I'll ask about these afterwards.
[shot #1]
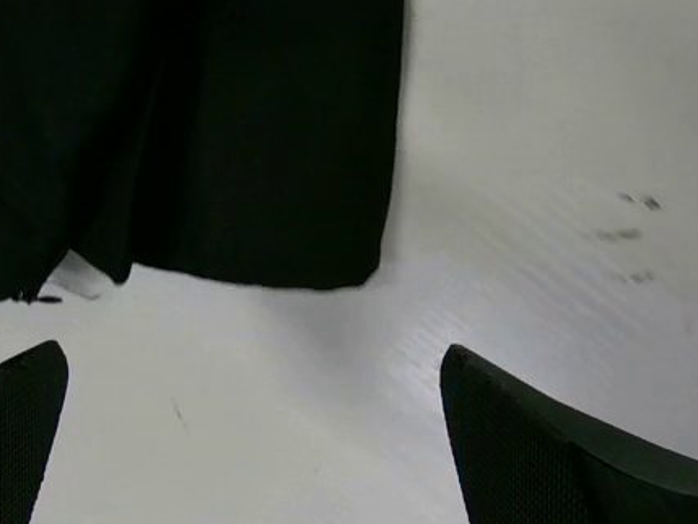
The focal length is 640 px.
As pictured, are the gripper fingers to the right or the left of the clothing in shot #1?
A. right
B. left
A.

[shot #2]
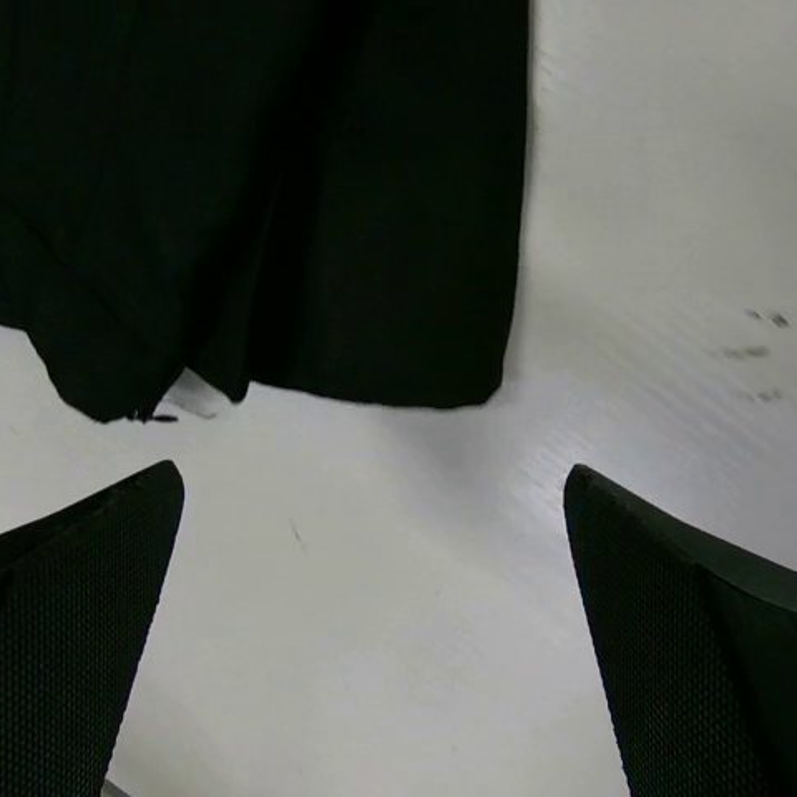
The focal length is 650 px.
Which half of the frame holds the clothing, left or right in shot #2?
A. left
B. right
A.

